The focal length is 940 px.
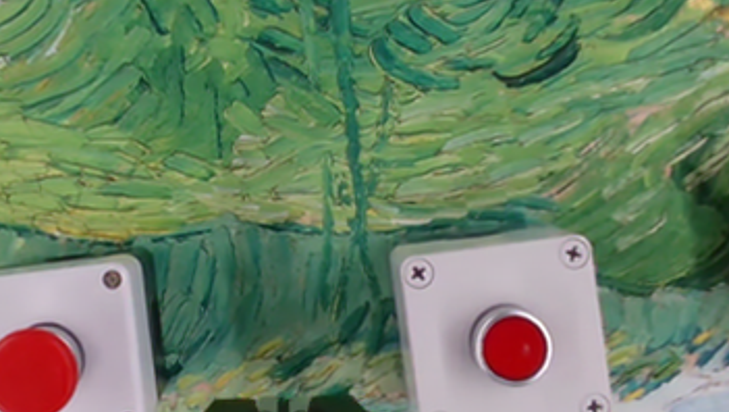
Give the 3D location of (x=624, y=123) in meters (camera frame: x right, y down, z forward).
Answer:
(0.121, -0.039, 0.451)

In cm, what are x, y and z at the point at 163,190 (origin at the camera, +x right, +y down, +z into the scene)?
(-9.5, -0.7, 43.8)

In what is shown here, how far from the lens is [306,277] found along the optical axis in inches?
17.50

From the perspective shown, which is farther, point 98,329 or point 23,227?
point 23,227

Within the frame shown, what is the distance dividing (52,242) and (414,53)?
0.633 feet

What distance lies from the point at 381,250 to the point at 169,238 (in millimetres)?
101

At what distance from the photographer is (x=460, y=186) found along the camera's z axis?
447 millimetres

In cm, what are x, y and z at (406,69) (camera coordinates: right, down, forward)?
(2.0, -6.4, 44.3)

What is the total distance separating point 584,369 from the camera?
37.2 cm

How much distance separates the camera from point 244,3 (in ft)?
1.430

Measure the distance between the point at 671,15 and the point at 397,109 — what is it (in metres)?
0.135

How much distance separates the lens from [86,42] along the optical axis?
432mm

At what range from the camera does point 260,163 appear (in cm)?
44.0

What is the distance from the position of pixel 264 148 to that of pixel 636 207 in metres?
0.177

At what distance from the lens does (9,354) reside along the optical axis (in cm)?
34.2

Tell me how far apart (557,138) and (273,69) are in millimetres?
138

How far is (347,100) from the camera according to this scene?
0.442 m

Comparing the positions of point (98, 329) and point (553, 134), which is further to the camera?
point (553, 134)

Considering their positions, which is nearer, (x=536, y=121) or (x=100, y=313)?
(x=100, y=313)

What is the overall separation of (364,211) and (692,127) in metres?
0.158

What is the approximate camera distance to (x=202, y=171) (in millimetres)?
439
